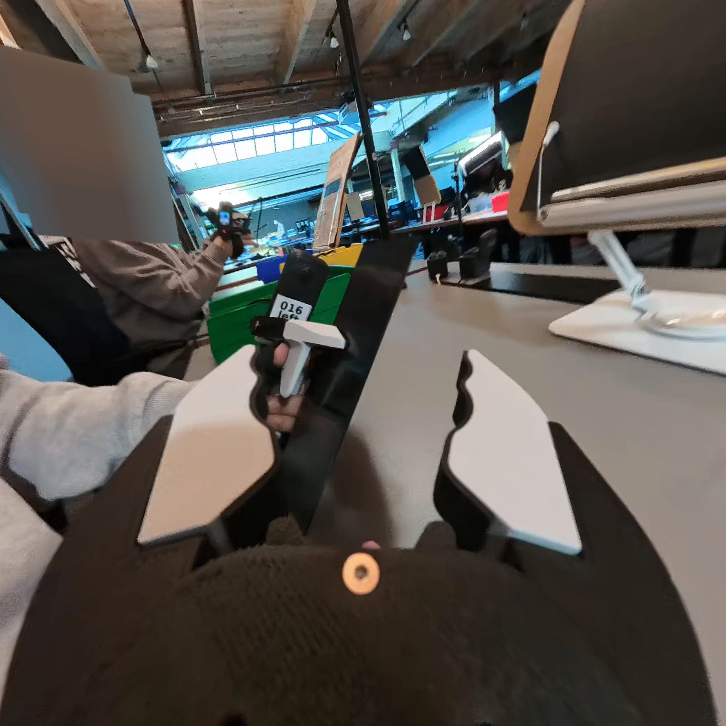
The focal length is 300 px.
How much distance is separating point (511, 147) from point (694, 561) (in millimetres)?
2272

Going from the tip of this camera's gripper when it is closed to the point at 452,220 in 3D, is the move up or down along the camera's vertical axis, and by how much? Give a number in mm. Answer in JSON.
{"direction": "up", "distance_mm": 1182}

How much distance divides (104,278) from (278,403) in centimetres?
101.0

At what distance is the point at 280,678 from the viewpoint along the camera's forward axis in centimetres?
4.0

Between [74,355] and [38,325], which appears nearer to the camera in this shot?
[38,325]

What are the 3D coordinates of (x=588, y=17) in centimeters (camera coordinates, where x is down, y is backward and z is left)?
(-33.5, -29.5, -21.8)

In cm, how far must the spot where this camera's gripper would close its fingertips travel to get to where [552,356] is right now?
28.2

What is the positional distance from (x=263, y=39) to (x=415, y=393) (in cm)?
618.2

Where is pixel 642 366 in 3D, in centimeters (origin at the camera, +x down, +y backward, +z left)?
(0.3, -28.3, -26.0)

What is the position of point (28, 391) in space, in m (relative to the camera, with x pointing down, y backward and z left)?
(0.030, -0.316, 0.347)

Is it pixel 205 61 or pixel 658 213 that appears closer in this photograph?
pixel 658 213

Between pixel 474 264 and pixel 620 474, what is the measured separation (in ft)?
1.870

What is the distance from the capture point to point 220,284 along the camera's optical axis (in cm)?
147.7

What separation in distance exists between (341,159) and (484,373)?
1.480 metres

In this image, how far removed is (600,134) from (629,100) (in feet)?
0.084

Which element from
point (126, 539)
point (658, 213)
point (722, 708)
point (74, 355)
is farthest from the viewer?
point (74, 355)

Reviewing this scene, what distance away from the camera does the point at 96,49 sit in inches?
144.17

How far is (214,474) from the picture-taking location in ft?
0.231

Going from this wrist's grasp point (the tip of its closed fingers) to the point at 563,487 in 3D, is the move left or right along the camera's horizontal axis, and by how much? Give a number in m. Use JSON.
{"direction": "right", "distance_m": 0.046}

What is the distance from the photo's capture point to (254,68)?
483.8 centimetres

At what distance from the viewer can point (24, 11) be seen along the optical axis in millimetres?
2909

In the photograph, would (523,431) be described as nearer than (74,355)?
Yes

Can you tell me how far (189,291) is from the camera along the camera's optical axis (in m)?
0.936

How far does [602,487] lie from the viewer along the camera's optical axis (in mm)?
70

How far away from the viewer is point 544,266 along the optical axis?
644 mm

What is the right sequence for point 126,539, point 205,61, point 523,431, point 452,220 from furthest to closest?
point 205,61, point 452,220, point 523,431, point 126,539

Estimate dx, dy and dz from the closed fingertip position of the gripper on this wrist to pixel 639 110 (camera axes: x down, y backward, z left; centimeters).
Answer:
(-20.1, -10.6, -22.8)
